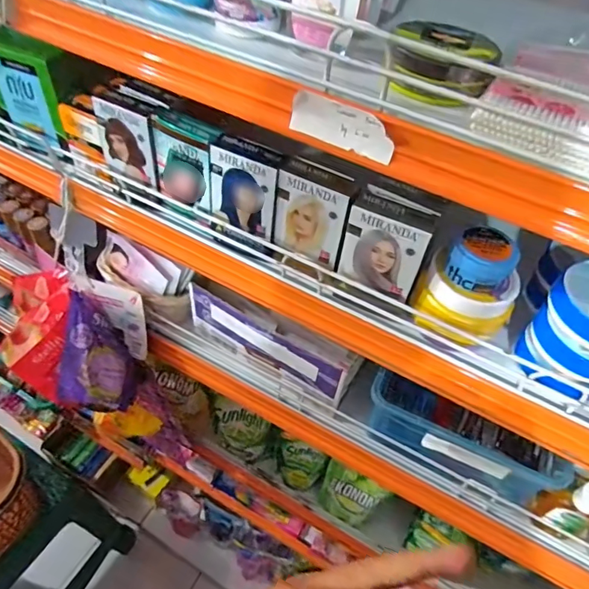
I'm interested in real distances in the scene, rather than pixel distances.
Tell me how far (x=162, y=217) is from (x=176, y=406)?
42.6 cm

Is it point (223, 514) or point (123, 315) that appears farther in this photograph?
point (223, 514)

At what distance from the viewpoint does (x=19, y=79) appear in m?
0.485

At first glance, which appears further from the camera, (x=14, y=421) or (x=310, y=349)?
(x=14, y=421)

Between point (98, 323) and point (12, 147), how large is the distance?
0.783 ft

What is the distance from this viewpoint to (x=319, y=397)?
1.832 ft

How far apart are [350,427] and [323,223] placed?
11.22 inches

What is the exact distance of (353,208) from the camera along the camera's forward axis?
0.376 meters

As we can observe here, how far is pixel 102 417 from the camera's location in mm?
854

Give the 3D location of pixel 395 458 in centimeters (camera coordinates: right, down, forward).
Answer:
(12.4, 20.1, 57.2)

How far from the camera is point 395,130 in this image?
30.6cm

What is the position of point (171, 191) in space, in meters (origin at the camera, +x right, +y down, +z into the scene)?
(-0.126, -0.106, 0.479)

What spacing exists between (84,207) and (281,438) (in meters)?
0.464

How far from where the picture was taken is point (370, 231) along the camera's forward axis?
38.1cm

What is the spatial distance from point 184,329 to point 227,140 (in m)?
0.309

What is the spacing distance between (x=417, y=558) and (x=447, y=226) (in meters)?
0.262

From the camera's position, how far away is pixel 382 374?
0.520m

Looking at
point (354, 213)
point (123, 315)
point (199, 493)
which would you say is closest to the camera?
point (354, 213)

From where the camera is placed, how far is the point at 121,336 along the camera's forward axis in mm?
647

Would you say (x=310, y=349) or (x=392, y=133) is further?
(x=310, y=349)

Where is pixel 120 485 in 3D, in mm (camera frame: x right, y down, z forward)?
(-474, 520, 1273)

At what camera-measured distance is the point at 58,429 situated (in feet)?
4.308

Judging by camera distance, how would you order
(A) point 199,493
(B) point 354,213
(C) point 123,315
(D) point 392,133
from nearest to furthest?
(D) point 392,133 < (B) point 354,213 < (C) point 123,315 < (A) point 199,493
